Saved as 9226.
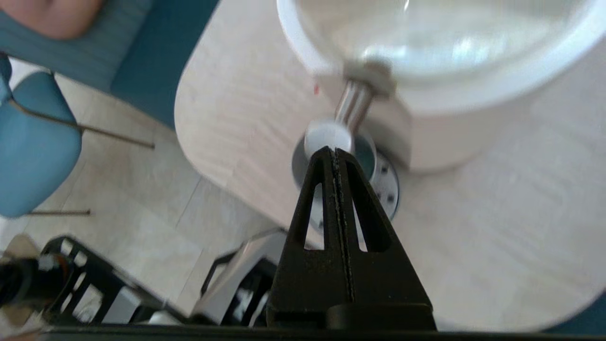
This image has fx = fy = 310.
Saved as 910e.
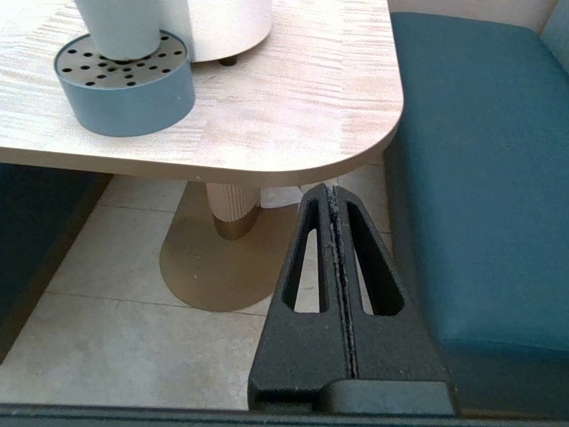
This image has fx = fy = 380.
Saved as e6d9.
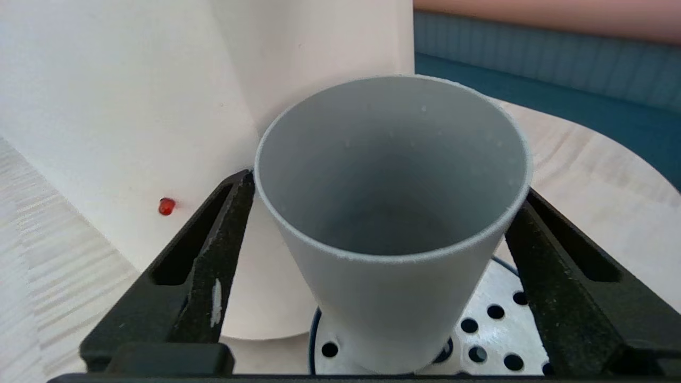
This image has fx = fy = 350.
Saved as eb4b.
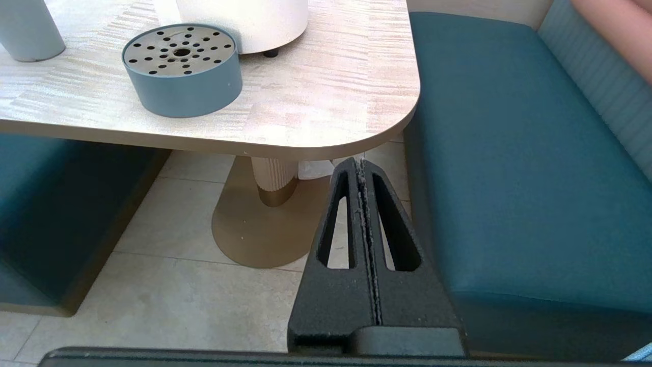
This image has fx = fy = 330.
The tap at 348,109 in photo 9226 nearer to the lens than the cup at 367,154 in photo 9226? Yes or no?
Yes

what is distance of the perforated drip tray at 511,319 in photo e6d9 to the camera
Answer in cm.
Depth: 17.0cm.

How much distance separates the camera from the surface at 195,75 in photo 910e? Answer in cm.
Somewhere near 43.0cm.

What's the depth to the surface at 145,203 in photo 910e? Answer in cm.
Roughly 129.1cm from the viewpoint.

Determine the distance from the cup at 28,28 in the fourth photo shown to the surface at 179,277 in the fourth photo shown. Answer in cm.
Best guess: 77.2cm.

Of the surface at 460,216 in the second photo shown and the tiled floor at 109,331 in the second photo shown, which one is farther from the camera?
The tiled floor at 109,331 in the second photo shown, by depth.

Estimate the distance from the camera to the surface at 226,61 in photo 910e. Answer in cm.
I'd estimate 44.3cm.

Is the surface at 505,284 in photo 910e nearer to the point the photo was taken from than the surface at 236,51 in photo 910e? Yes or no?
No

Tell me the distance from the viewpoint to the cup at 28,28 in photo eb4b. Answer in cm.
It's roughly 40.6cm from the lens.

